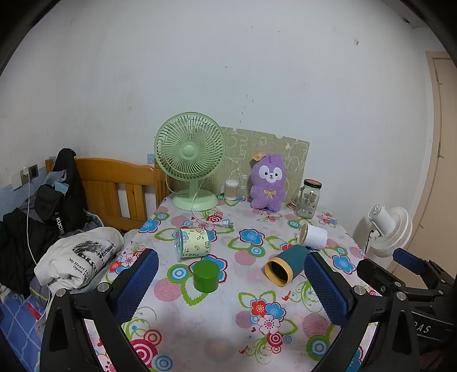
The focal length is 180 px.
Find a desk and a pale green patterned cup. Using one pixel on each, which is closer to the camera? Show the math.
Desk: pixel (216, 320), depth ≈ 25.0 cm
Pale green patterned cup: pixel (192, 243), depth ≈ 36.1 cm
Depths: 25.0 < 36.1
Closer to the camera: desk
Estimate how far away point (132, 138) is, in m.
0.664
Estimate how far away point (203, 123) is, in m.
0.468
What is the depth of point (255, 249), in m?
0.450
